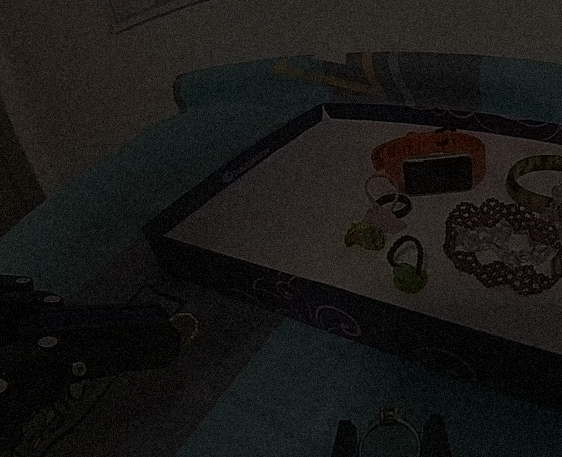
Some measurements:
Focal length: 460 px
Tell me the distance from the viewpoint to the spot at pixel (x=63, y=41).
The distance between the lens and the spot at pixel (x=63, y=41) is 0.87 metres.
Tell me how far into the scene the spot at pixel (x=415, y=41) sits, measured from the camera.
The depth of the spot at pixel (x=415, y=41) is 0.40 metres.
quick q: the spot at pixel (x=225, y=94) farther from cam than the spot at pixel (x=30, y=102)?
no
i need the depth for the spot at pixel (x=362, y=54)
The spot at pixel (x=362, y=54) lies at roughly 0.43 metres from the camera.
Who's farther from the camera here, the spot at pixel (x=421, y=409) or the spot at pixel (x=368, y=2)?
Of the spot at pixel (x=421, y=409) and the spot at pixel (x=368, y=2), the one farther from the camera is the spot at pixel (x=368, y=2).
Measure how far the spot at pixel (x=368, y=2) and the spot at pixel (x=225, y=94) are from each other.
The distance of the spot at pixel (x=368, y=2) from the spot at pixel (x=225, y=94) is about 0.23 metres.
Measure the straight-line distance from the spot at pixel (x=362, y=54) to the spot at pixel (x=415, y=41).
A straight line from the spot at pixel (x=362, y=54) to the spot at pixel (x=415, y=41) would be 0.06 metres long.
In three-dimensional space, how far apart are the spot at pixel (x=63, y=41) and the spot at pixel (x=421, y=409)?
Measured in 3D, the distance from the spot at pixel (x=63, y=41) to the spot at pixel (x=421, y=409) is 1.02 metres.
